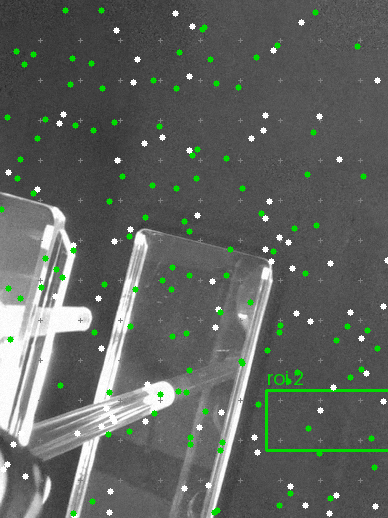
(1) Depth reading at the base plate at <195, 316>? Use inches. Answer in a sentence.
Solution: From the lens, the base plate at <195, 316> is about 12.5 inches away.
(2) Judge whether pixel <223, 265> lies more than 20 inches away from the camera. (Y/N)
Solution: N
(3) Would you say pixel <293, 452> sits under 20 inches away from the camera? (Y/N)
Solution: Y
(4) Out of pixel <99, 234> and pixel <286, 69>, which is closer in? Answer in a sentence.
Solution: Of pixel <99, 234> and pixel <286, 69>, the lower depth value goes to pixel <286, 69>.
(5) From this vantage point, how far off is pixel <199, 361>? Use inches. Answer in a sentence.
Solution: Pixel <199, 361> is at a depth of 12.4 inches.
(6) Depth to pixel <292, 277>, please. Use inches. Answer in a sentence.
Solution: The image puts pixel <292, 277> at a depth of 11.6 inches.
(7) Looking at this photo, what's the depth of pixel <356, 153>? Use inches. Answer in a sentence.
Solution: Looking through the camera, pixel <356, 153> is about 11.2 inches away.
